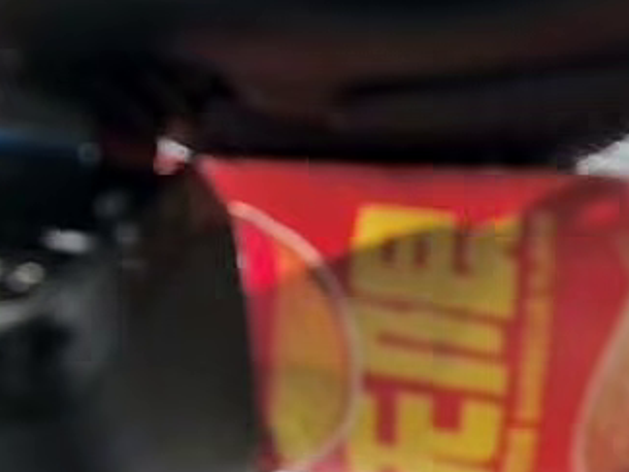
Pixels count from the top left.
Input: In this picture, how far from the camera is pixel (226, 232), in millimetres? A rough figure will do. Digits only.
Output: 72
Input: In this picture, how far from the camera is pixel (72, 127), in millimetres? A rough figure will do. Digits only.
Output: 66
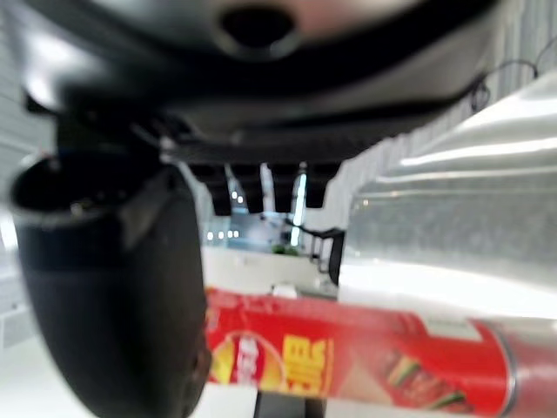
Input: In this picture, how far from the camera is pixel (364, 380), in millimetres? A rough figure will do. Digits only.
Output: 137
Input: In this picture, how far from the camera is pixel (532, 228), in millimetres? A rough figure will do. Digits only.
Output: 180
